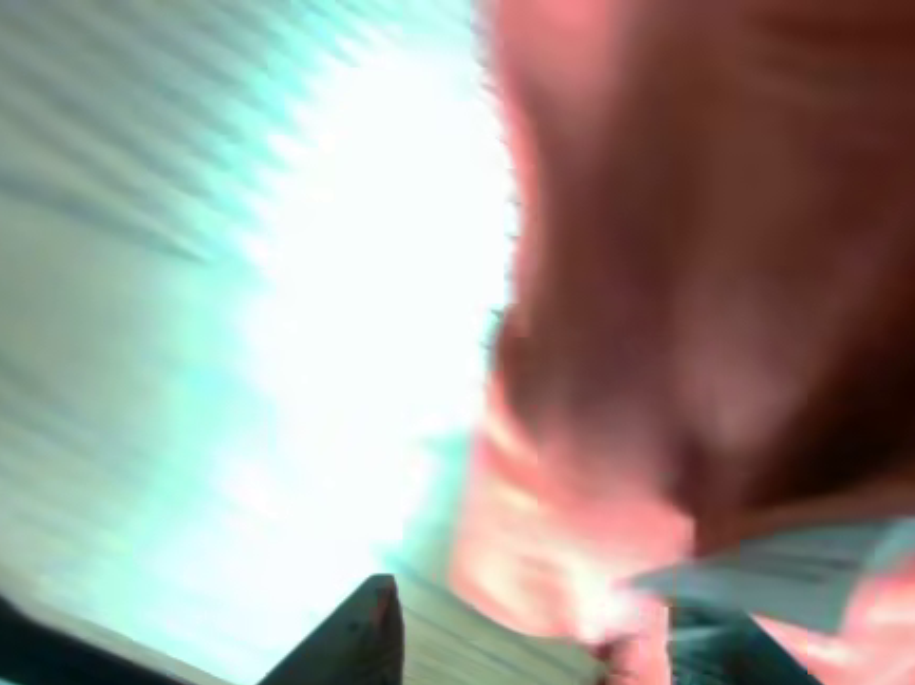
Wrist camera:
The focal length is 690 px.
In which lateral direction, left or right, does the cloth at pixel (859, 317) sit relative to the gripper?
right
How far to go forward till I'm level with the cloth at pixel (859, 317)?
around 5.1cm
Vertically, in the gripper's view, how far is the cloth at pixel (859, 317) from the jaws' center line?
up 2.8cm
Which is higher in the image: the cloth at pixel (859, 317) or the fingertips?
the cloth at pixel (859, 317)
